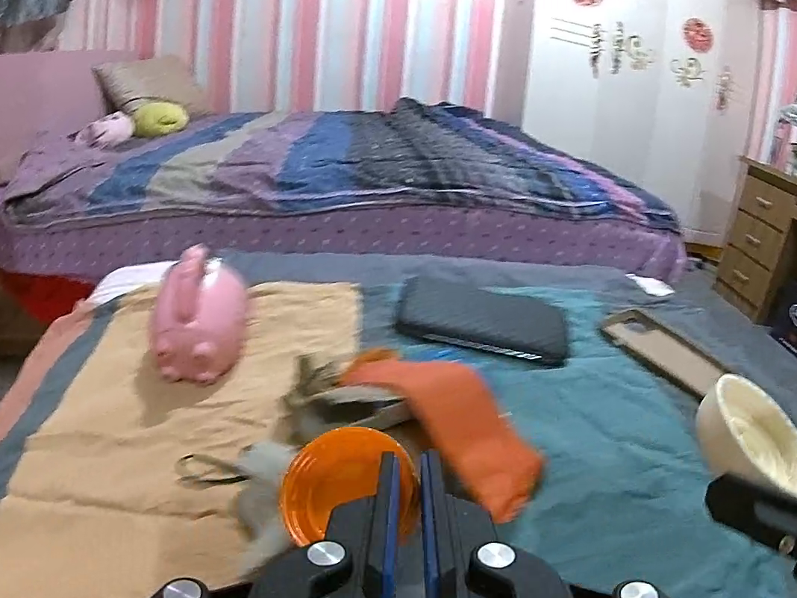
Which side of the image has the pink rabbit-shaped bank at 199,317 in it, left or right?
Left.

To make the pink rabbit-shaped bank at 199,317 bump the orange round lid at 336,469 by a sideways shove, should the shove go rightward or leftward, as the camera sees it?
Rightward.

